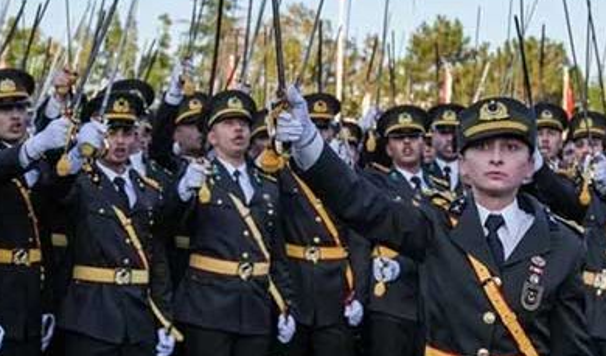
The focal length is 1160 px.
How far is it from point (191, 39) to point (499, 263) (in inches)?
191

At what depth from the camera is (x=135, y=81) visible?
8676 millimetres

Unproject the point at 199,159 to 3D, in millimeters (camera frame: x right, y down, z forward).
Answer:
(-750, -137, 8597)

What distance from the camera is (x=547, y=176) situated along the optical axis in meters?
6.53

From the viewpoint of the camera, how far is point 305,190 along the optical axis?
8.78 metres

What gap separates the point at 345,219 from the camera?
4407 mm

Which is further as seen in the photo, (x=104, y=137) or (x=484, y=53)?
(x=484, y=53)

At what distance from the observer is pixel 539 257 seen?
449 centimetres

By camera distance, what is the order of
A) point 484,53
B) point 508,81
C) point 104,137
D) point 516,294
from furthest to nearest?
1. point 484,53
2. point 508,81
3. point 104,137
4. point 516,294

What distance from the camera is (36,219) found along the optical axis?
758cm

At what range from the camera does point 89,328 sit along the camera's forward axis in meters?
7.25

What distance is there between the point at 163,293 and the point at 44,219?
0.92 meters

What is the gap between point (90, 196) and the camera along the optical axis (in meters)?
7.44

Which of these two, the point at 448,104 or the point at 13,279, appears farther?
the point at 448,104

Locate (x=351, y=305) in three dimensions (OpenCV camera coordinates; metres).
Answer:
(0.37, 0.95, 8.67)

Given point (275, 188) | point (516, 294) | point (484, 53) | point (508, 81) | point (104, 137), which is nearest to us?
point (516, 294)

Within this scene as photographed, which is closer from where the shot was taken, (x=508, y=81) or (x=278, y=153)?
(x=278, y=153)

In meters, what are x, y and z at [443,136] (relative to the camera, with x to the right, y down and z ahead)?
(1.19, -0.36, 9.77)

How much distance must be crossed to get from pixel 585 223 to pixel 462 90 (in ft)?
49.3

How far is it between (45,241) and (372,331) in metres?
2.43

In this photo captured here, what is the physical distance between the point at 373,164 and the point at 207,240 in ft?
8.98

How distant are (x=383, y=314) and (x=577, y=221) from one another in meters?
1.86

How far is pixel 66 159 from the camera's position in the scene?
22.6 feet
